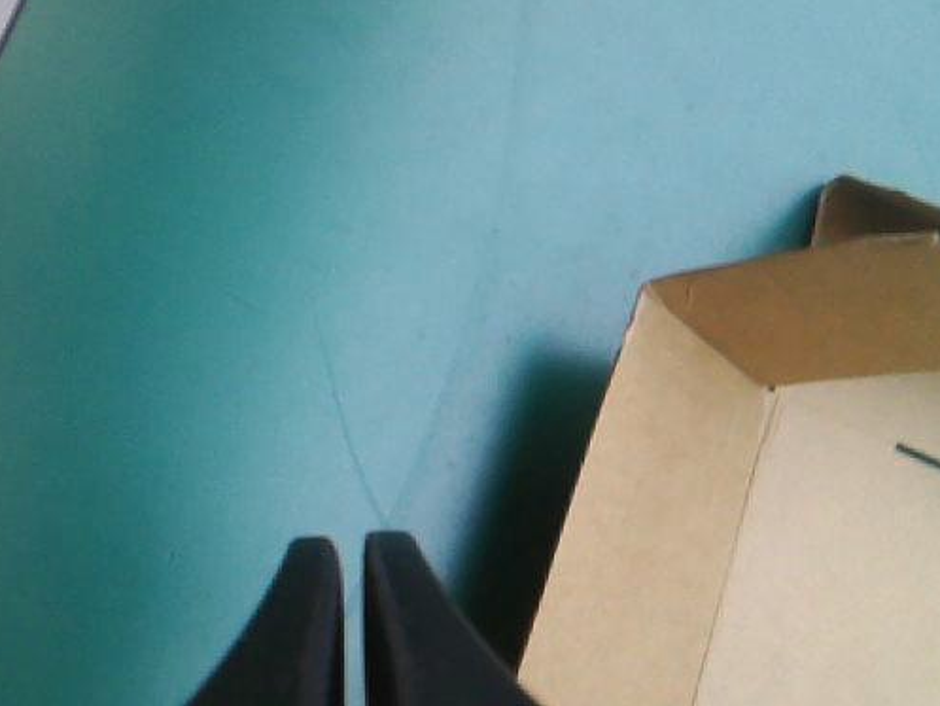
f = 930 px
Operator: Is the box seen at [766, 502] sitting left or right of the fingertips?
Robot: right
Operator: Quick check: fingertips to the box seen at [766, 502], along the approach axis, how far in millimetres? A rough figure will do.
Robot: about 225 mm
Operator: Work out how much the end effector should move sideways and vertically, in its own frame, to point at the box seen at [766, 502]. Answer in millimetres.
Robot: right: 168 mm, down: 113 mm
